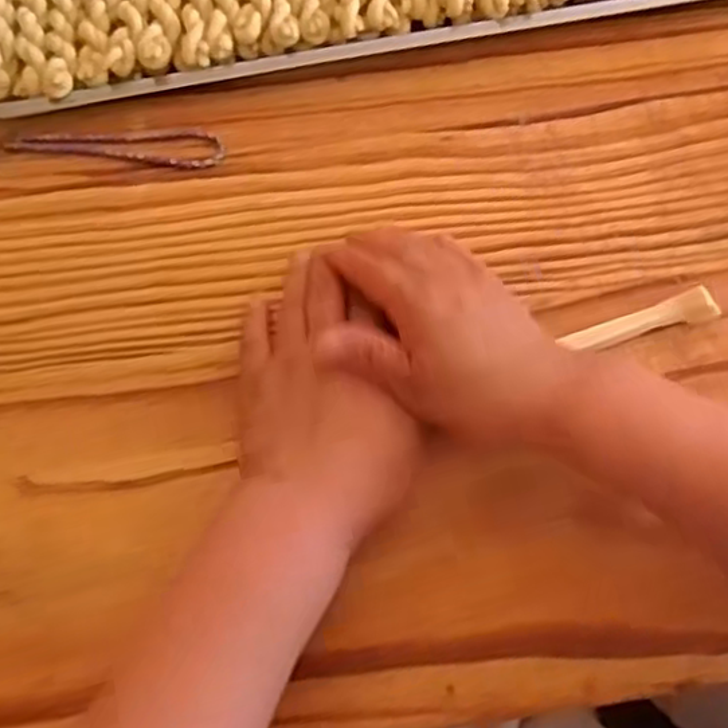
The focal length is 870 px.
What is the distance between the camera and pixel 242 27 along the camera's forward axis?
49.4cm

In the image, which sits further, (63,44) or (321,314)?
(63,44)

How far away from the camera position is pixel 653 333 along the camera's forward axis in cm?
43.5

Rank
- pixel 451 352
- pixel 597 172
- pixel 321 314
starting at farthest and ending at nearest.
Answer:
pixel 597 172, pixel 321 314, pixel 451 352

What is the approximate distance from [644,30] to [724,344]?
208 mm

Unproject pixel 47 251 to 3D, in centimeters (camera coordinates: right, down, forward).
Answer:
(-17.0, -6.2, 47.6)

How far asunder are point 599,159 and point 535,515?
0.198m

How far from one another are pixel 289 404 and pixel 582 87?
26.1 centimetres

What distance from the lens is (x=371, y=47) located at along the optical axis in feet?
1.672

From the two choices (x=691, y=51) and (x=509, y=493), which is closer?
(x=509, y=493)

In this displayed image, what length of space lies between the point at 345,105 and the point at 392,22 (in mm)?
59

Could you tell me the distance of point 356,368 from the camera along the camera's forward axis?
387mm

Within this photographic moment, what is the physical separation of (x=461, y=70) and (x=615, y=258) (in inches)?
5.88

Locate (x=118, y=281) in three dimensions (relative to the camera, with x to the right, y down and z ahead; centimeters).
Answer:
(-12.9, -4.5, 46.7)

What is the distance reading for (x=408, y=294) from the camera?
15.36 inches

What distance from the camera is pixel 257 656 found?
12.79 inches

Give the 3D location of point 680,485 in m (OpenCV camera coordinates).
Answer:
(0.120, 0.045, 0.335)

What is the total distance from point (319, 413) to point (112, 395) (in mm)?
127

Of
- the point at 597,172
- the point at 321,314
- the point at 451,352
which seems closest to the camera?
the point at 451,352

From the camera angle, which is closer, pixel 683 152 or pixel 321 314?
pixel 321 314

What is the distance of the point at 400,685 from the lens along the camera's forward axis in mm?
383

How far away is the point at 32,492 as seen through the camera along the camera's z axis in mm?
430

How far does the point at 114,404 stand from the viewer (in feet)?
1.464
